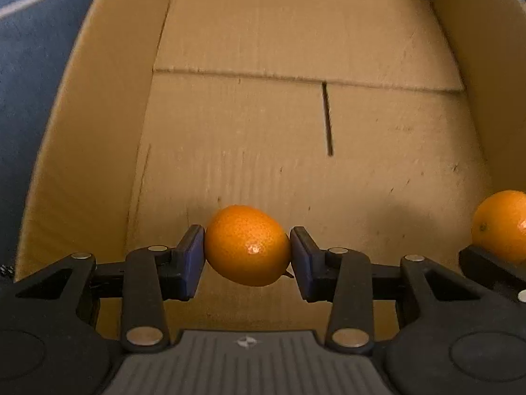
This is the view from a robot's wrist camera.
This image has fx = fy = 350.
> Taking the cardboard box @ (328,63) as the reference, is the round orange fruit @ (247,246) farther or closer from the camera's point of view?
closer
> Image-space vertical direction needed to move the cardboard box @ (328,63) onto the round orange fruit @ (247,246): up or down?
down
> From this view, does the round orange fruit @ (247,246) appear wider than 2 centimetres?
yes
> Which horizontal direction does the cardboard box @ (328,63) take toward the round orange fruit @ (247,246) in this image, right or left?
left
